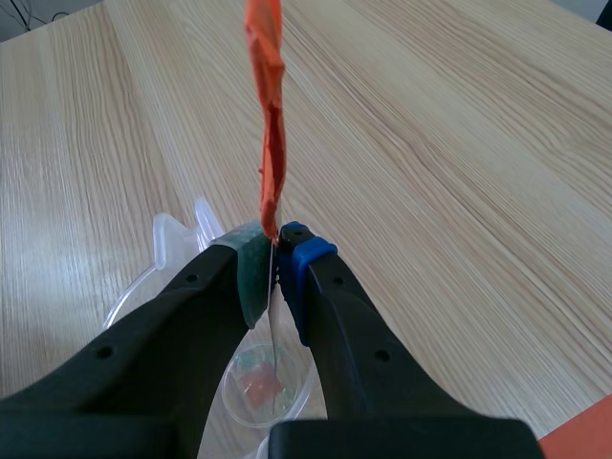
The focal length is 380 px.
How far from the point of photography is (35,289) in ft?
0.93

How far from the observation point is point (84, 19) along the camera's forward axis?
20.13 inches

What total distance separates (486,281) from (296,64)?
0.28 metres

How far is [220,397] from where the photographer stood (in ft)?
0.72

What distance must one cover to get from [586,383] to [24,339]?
1.162 feet

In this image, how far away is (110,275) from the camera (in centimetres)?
27.8

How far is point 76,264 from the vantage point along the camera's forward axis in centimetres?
28.9

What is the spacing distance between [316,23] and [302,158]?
200 mm

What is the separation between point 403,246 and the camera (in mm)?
253

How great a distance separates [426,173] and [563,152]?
3.95 inches

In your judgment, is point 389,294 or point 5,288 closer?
point 389,294

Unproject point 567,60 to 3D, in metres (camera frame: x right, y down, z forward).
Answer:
(0.223, -0.146, 0.322)

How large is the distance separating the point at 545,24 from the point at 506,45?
0.158 feet

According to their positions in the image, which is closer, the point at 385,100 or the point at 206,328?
the point at 206,328

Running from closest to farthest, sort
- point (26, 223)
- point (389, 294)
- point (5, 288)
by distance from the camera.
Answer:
1. point (389, 294)
2. point (5, 288)
3. point (26, 223)

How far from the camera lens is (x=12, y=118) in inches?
16.17

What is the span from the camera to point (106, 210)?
0.31m

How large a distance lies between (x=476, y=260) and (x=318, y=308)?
0.18 m

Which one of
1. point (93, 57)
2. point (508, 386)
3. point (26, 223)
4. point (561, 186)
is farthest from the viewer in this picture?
point (93, 57)

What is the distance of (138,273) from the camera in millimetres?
277

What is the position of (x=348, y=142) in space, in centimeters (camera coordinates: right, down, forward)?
(3.0, -7.1, 31.1)

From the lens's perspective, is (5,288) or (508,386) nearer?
(508,386)

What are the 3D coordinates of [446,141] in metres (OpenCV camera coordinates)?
(0.106, -0.069, 0.295)
